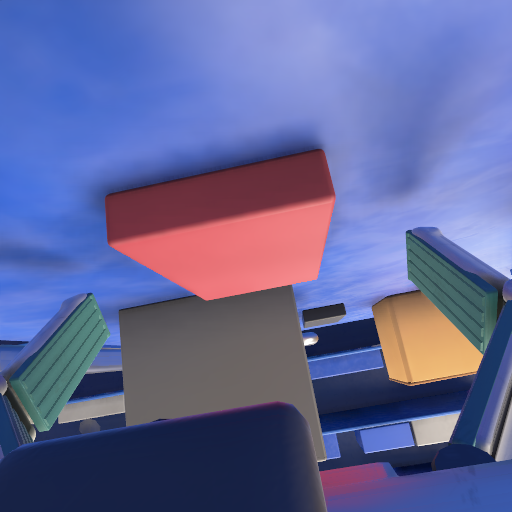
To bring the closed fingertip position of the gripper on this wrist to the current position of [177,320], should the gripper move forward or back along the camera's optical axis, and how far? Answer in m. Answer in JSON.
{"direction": "forward", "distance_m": 0.113}

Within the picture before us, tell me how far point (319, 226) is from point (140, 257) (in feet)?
0.20

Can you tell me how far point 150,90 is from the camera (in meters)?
0.08

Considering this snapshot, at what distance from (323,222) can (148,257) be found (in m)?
0.06

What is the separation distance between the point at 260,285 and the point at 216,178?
10.4 cm

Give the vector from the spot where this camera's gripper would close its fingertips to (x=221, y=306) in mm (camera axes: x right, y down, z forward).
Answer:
(-24, 26, 112)

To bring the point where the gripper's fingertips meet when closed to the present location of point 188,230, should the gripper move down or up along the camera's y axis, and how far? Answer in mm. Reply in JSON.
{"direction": "up", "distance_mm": 21}

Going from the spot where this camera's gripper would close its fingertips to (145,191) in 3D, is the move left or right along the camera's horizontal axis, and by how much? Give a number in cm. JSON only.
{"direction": "left", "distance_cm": 3.1}

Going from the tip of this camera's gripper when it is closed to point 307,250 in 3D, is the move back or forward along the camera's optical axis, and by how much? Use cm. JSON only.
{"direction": "back", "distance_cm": 1.9}

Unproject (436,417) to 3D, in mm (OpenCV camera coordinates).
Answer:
(1255, 1123, 2561)

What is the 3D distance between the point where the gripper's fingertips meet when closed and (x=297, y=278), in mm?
42

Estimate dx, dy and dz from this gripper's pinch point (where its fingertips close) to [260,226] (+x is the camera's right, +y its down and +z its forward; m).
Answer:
(0.004, -0.023, -0.056)

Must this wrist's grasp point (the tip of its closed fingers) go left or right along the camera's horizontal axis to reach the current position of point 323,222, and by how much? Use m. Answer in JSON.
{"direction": "right", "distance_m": 0.025}

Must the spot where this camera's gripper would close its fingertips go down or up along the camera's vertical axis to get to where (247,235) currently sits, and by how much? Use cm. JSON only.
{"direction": "up", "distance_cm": 2.0}

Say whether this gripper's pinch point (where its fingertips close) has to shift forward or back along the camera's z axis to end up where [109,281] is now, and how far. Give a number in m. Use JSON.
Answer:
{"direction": "forward", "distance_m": 0.040}

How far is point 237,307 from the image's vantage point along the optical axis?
28.3 cm

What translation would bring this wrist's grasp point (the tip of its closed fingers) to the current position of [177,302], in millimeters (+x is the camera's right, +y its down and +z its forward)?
(-59, 23, 117)

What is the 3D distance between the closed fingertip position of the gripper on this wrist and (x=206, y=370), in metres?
0.13

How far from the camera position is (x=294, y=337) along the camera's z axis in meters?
0.27

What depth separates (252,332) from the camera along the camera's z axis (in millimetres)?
276
